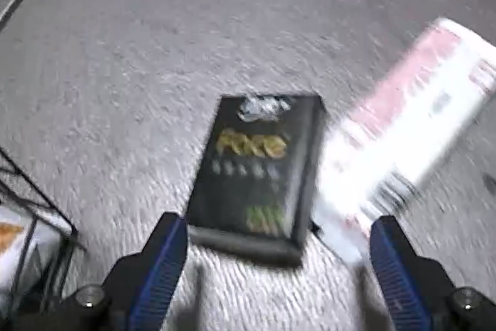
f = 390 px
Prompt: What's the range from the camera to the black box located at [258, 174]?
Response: 13.9 cm

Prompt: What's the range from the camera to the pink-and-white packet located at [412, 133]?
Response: 16.2 cm

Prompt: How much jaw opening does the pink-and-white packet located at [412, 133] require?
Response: 4.5 cm

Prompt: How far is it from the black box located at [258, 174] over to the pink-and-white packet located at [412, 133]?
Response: 7.2 cm

